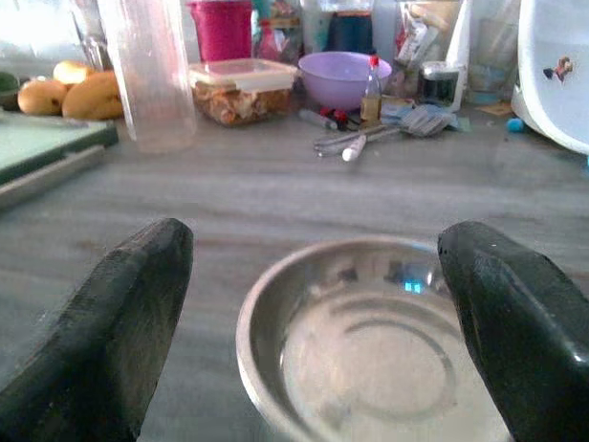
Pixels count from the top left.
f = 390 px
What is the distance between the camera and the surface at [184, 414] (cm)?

17.0 centimetres

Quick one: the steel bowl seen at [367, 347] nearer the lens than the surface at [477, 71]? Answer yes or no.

yes

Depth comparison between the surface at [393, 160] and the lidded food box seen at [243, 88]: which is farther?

the lidded food box seen at [243, 88]

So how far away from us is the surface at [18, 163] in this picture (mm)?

371 millimetres

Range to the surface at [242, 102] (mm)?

508 millimetres

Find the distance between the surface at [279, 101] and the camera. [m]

0.531 metres

